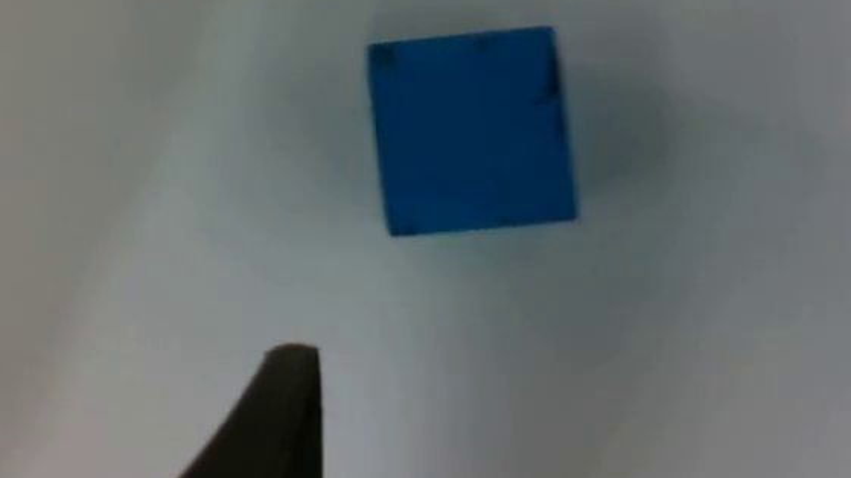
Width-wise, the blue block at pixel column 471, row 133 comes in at 4.8 cm.
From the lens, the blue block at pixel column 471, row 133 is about 23.2 cm away.
